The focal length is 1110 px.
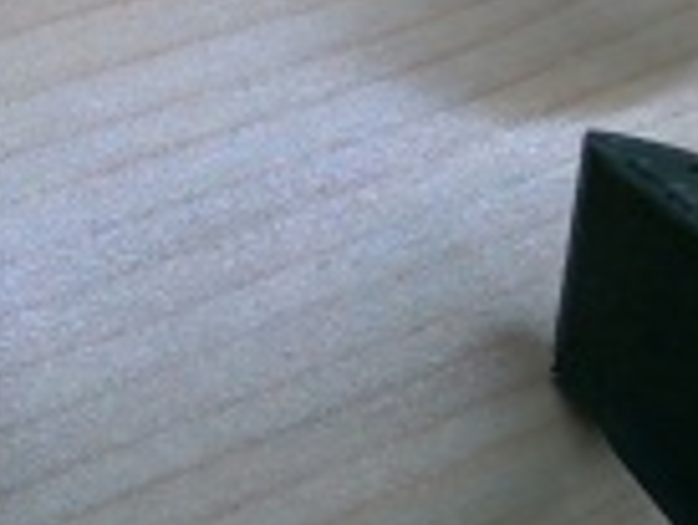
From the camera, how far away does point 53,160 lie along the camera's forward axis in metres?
0.114

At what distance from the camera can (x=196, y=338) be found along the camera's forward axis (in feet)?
0.359

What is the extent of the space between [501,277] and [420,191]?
0.040 feet

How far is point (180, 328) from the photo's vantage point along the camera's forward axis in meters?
0.110

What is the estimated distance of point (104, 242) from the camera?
11.2 centimetres

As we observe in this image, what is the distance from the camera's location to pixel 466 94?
0.127 metres

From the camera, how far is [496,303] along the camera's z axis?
0.384 ft

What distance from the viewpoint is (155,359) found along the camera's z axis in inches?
4.25

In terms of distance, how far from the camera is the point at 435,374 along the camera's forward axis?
0.113m

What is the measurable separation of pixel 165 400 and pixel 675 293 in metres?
0.047

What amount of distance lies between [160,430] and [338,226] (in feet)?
0.093

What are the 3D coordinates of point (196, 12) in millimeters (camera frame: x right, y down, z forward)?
(-18, -29, 125)

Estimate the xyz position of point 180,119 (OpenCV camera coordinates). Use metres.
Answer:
(-0.018, -0.015, 0.119)

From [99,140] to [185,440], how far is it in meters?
0.034

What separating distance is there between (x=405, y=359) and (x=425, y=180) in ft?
0.066

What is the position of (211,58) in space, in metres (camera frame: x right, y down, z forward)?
(-0.016, -0.023, 0.123)

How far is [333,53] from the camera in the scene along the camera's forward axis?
0.126 metres
